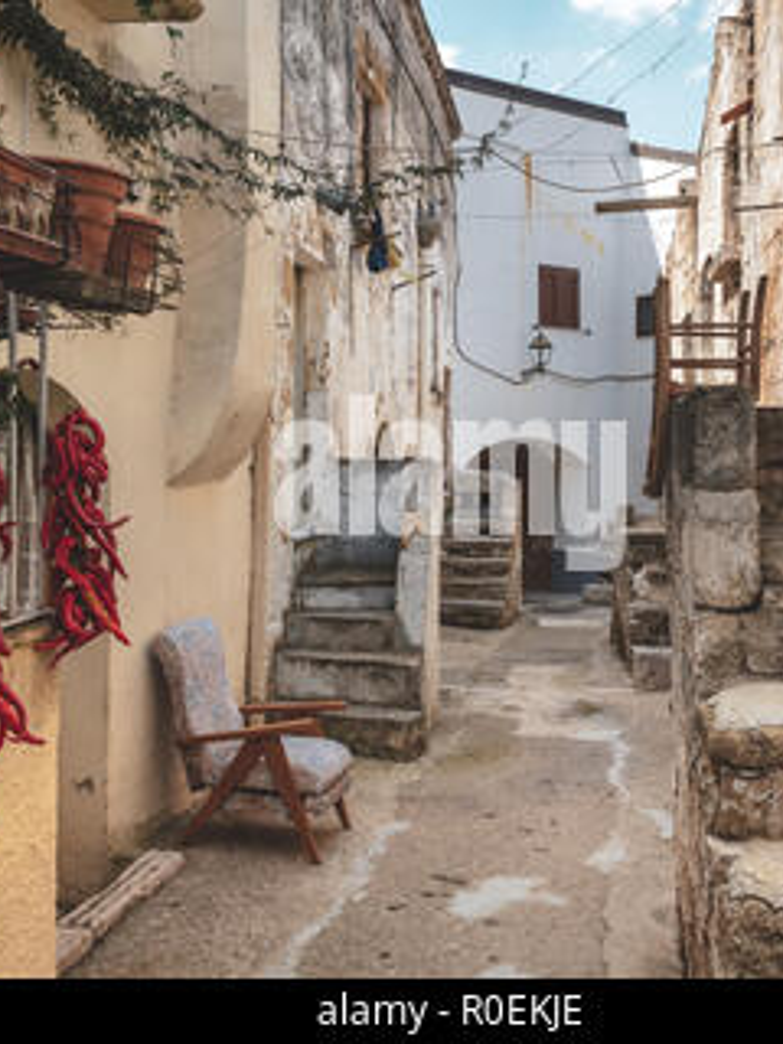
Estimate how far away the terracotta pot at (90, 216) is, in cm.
214.1
